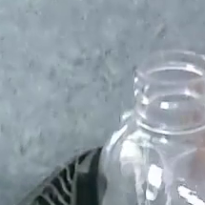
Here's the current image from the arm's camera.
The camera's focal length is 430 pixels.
proximity winner pixel [14, 146] vs pixel [84, 199]: Pixel [84, 199].
pixel [44, 168] vs pixel [184, 195] farther: Pixel [44, 168].
distance from camera to pixel [199, 40]: 37.9 centimeters.
range pixel [84, 199] to pixel [96, 52]: 27.5 centimeters.
sensor-to-pixel [26, 32] distance: 40.3 centimeters.
pixel [96, 52] z-depth: 38.1 centimeters.
